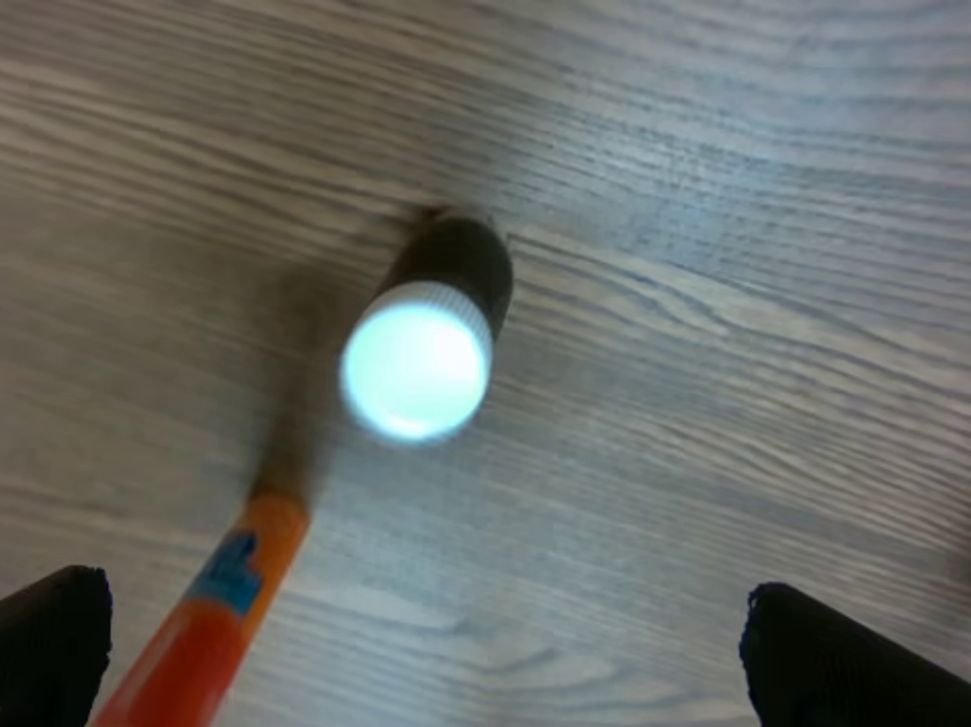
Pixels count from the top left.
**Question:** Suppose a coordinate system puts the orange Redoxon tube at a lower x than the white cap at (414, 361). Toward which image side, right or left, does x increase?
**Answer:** right

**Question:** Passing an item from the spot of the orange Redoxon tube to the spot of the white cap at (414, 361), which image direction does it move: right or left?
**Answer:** right

